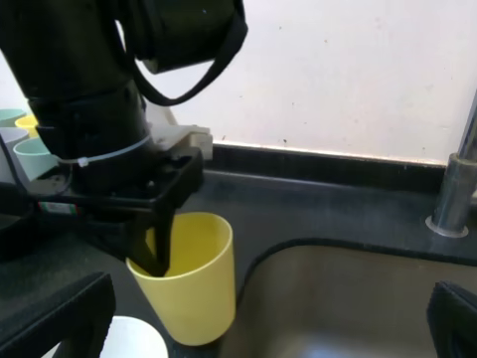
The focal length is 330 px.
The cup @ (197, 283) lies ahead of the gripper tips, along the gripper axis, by 8.5 cm.
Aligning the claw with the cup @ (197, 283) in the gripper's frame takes 5.4 cm to the left and 8.9 cm down.
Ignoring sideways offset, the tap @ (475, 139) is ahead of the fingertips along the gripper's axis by 25.0 cm.
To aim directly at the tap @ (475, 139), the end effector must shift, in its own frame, down.
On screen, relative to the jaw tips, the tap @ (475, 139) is higher.
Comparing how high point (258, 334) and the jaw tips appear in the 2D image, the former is lower.
